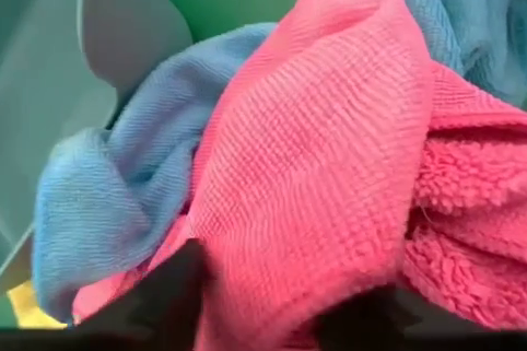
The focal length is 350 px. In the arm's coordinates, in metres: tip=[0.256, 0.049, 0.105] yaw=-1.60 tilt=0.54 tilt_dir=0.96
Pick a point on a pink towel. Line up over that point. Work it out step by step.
Pink towel: at (330, 174)
Spot straight below the gripper: (253, 257)
Offset right in the image ≈ 0.024 m
Offset up in the image ≈ 0.026 m
Image right, in the arm's axes = (cos(yaw), sin(yaw)) = (cos(-1.60), sin(-1.60)) = (-0.029, -1.000)
Image up, in the arm's axes = (-sin(yaw), cos(yaw)) = (1.000, -0.029)
Move = offset right × image right + offset up × image up = 0.024 × (-0.029, -1.000) + 0.026 × (1.000, -0.029) = (0.025, -0.025) m
Target = tip + move = (0.256, 0.049) + (0.025, -0.025) = (0.281, 0.024) m
Distance to move = √(0.025² + (-0.025)²) = 0.035 m
Already lined up (within 0.02 m)? 0.035 ≥ 0.02, so no
